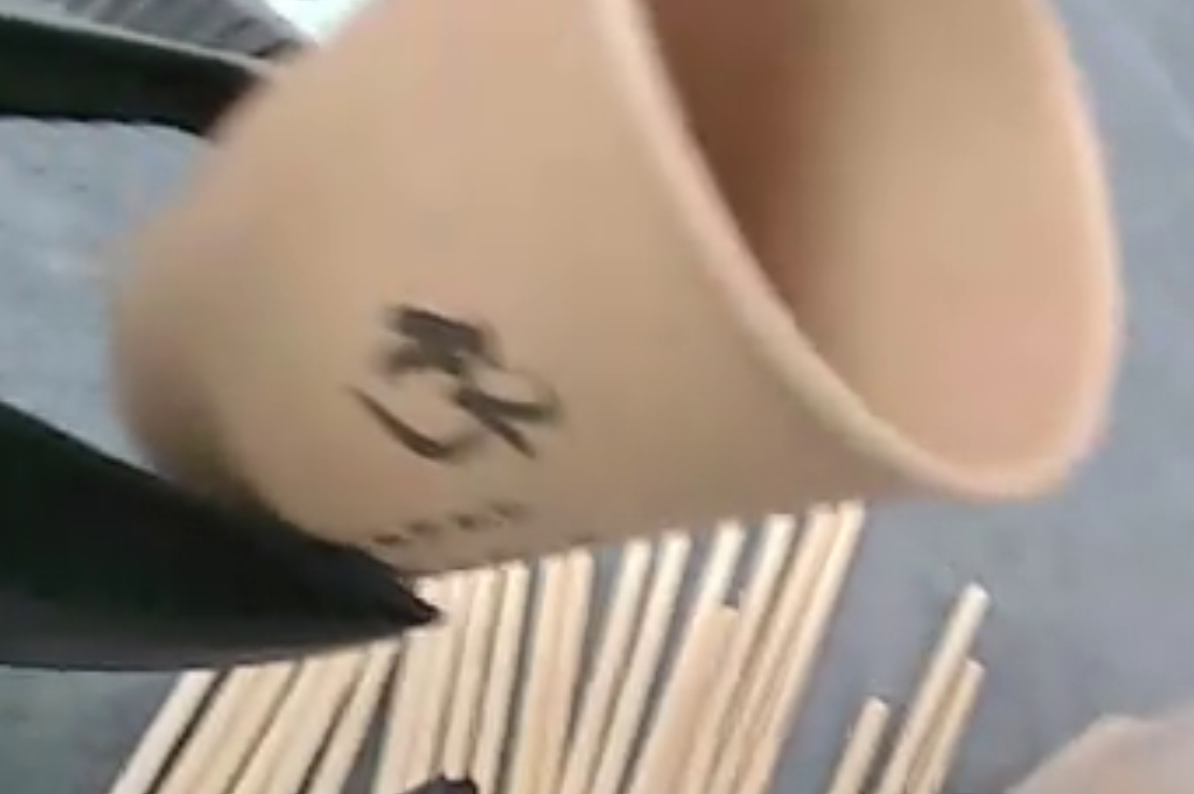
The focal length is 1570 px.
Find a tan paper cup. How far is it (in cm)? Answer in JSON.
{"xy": [684, 204], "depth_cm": 9.9}
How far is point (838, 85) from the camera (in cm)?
14.9
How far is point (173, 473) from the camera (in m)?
0.172
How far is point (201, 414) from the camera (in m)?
0.160
